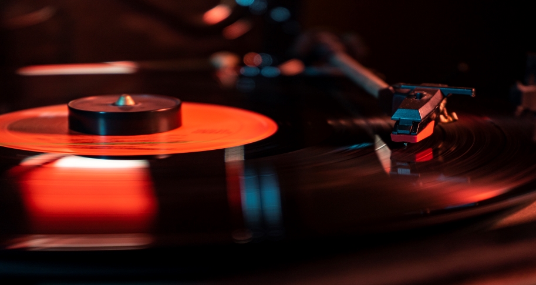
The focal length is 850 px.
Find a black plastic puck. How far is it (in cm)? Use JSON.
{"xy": [125, 114], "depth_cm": 30.6}
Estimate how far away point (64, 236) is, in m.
0.185
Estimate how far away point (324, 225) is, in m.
0.191
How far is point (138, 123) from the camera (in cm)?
30.8
